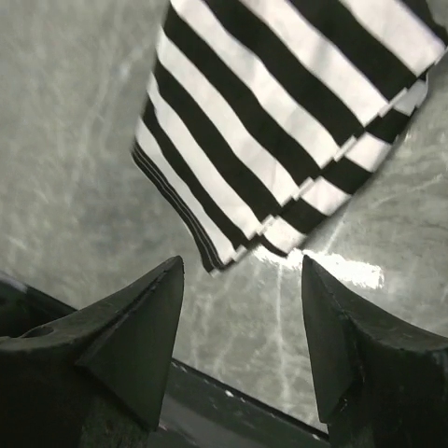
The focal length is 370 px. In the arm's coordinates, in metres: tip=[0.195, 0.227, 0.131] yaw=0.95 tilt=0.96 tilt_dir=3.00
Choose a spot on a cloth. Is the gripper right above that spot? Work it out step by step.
Cloth: at (282, 100)
Spot straight below the gripper: (345, 240)
Offset right in the picture: about -0.034 m
Offset up in the picture: about 0.092 m
Picture right, in the arm's axes = (cos(yaw), sin(yaw)) = (cos(0.95), sin(0.95)) = (0.582, 0.813)
Picture up, in the arm's axes = (-sin(yaw), cos(yaw)) = (-0.813, 0.582)
Move = offset right * picture right + offset up * picture up = -0.034 * (0.582, 0.813) + 0.092 * (-0.813, 0.582) = (-0.095, 0.026) m
New position = tip + move = (0.195, 0.227) + (-0.095, 0.026) = (0.100, 0.253) m
Distance to move = sqrt((-0.095)^2 + 0.026^2) = 0.098 m
Lined up (within 0.02 m)? 0.098 >= 0.02, so no
